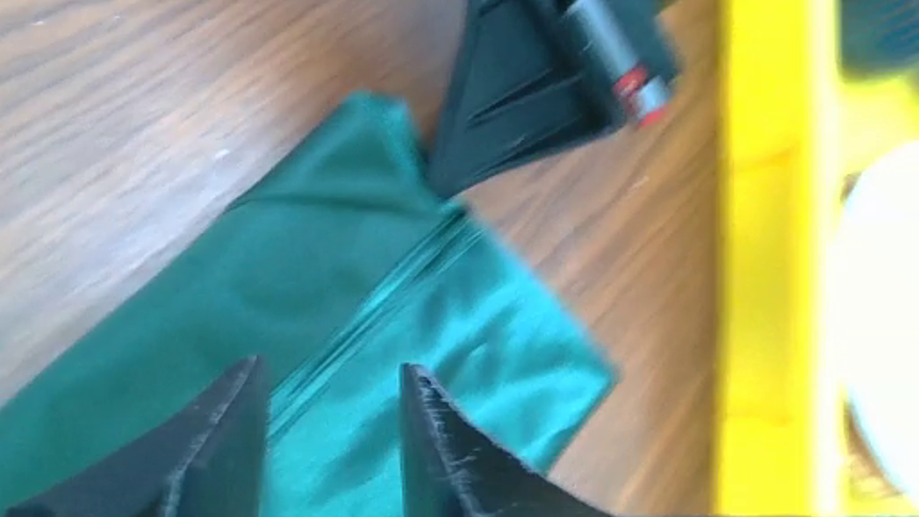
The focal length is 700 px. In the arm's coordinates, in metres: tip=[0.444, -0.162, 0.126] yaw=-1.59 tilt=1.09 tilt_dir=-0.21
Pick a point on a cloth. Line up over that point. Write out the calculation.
Cloth: pixel (341, 271)
Spot straight below the gripper: (232, 390)
Error right in the picture ≈ 0.040 m
Error up in the picture ≈ 0.047 m
Picture right, in the arm's axes = (cos(yaw), sin(yaw)) = (cos(-1.59), sin(-1.59)) = (-0.019, -1.000)
Picture up, in the arm's axes = (-sin(yaw), cos(yaw)) = (1.000, -0.019)
Move = error right · picture right + error up · picture up = 0.040 · (-0.019, -1.000) + 0.047 · (1.000, -0.019) = (0.046, -0.041) m
New position = tip + move = (0.444, -0.162) + (0.046, -0.041) = (0.490, -0.203) m
Length of the move = √(0.046² + (-0.041)²) = 0.062 m
Lined up before the move (within 0.02 m)? 0.062 ≥ 0.02, so no
